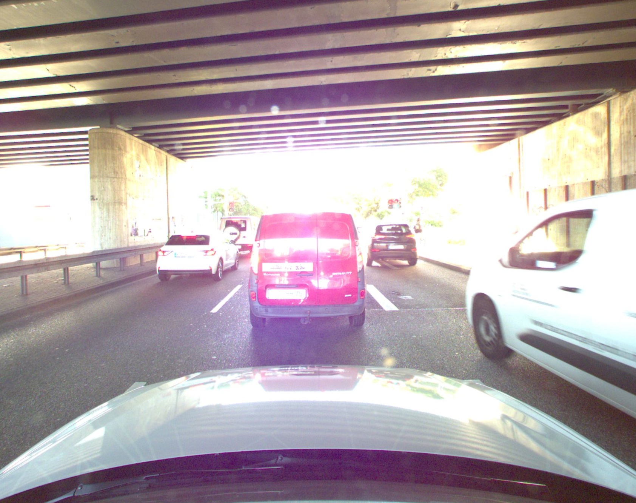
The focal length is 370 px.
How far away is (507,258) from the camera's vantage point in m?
3.57

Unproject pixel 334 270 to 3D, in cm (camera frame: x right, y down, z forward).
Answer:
(21, 25, 524)

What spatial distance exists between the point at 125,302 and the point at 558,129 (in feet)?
45.7

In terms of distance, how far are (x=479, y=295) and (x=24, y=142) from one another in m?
19.0

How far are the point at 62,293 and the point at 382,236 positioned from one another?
937 cm

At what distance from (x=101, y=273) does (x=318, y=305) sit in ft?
26.8

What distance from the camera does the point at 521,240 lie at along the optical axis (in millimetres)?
3795

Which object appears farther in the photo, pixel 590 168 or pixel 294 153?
pixel 294 153

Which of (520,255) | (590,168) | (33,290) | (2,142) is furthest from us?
(2,142)

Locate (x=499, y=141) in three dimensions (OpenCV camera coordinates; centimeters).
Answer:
(875, -530, 1777)

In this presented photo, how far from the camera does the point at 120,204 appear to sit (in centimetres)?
1226

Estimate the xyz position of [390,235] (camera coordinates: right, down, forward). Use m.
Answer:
(2.47, -0.58, 12.83)

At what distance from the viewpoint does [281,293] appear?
5.19 metres

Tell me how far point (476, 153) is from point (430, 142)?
269 centimetres

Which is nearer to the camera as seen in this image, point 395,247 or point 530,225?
point 530,225

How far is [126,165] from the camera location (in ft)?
40.9

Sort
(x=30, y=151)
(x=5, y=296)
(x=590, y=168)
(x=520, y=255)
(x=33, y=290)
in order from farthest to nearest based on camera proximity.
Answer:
1. (x=30, y=151)
2. (x=590, y=168)
3. (x=33, y=290)
4. (x=5, y=296)
5. (x=520, y=255)

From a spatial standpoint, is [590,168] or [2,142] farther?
[2,142]

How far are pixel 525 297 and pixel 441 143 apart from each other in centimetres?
1606

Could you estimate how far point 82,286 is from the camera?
8474mm

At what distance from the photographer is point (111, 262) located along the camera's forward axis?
1219cm

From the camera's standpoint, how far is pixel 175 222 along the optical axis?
17.2 m

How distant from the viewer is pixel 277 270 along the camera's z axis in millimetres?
5212
